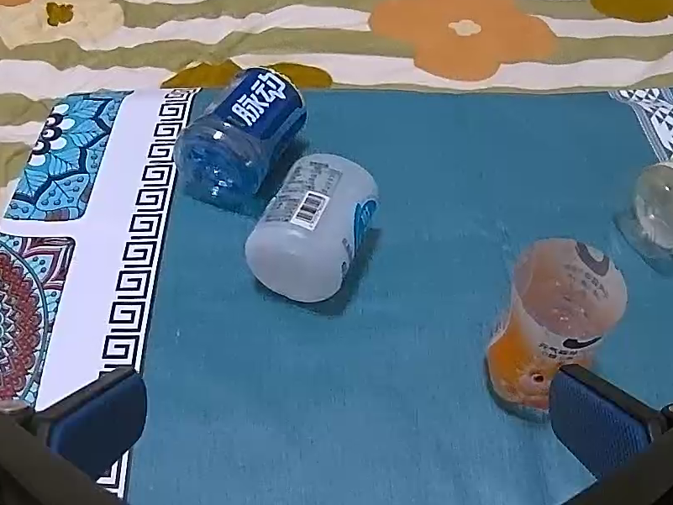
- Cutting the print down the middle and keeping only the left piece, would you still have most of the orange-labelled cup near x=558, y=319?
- No.
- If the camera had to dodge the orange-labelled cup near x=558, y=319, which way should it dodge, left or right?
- Left.
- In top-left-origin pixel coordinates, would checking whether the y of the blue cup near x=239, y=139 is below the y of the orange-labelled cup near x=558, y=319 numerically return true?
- Yes.
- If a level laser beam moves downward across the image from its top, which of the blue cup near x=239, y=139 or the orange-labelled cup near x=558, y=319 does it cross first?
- The blue cup.
